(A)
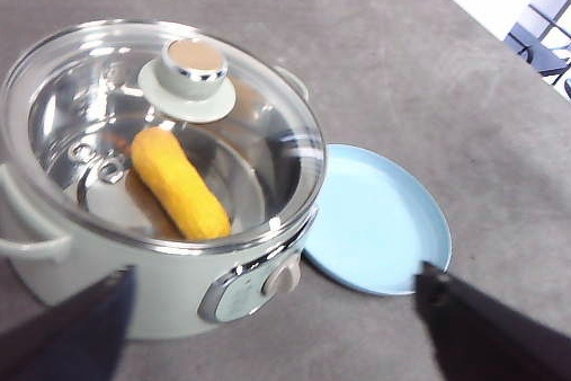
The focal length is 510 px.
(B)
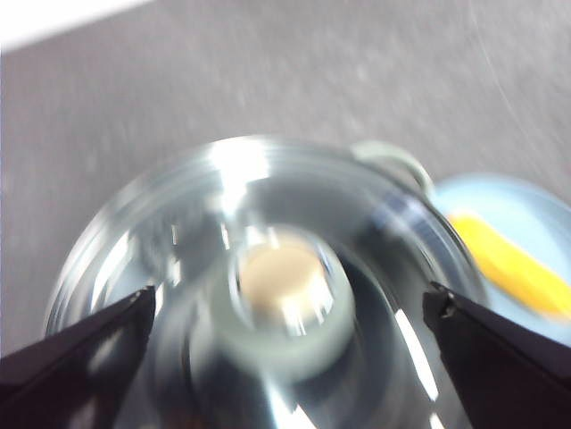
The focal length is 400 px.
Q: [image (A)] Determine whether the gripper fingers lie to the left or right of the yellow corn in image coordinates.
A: right
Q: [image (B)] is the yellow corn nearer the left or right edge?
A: right
